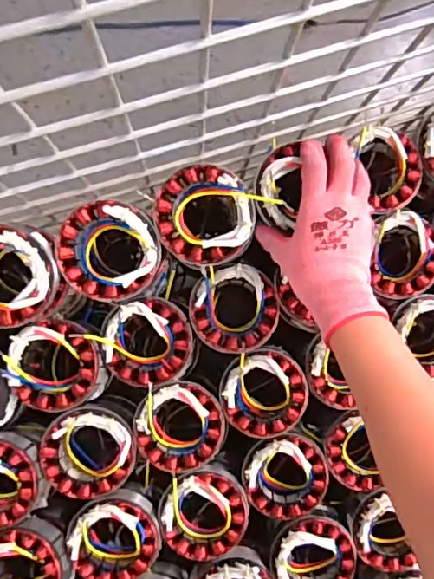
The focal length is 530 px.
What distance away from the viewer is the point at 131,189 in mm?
500

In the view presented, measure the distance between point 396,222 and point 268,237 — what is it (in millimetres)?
141

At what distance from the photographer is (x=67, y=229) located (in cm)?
46.8

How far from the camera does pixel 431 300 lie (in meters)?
0.52

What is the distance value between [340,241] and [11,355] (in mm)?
312

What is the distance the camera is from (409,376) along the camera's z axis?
1.203ft

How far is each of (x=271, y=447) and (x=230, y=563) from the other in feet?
0.40

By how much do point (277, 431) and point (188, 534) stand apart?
0.441ft

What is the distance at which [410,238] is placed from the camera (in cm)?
56.4

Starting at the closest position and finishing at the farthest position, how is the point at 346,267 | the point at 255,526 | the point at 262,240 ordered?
the point at 346,267, the point at 262,240, the point at 255,526

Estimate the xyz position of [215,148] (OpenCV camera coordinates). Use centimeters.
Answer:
(0.0, -11.6, 45.2)

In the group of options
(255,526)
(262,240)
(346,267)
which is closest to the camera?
(346,267)

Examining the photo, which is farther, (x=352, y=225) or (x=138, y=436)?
(x=138, y=436)

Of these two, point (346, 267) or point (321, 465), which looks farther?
point (321, 465)

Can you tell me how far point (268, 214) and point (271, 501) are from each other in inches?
11.35

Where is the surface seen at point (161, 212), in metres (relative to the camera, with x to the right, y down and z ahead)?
(-0.046, -0.065, 0.473)

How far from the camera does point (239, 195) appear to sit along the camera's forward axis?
0.47 meters

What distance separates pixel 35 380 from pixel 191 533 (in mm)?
214

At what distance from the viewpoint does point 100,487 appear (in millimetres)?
512

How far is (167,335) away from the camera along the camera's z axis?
0.52 m

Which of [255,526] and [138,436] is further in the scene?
[255,526]

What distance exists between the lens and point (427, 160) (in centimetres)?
54.0

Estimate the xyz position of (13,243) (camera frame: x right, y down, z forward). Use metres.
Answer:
(-0.162, -0.035, 0.449)
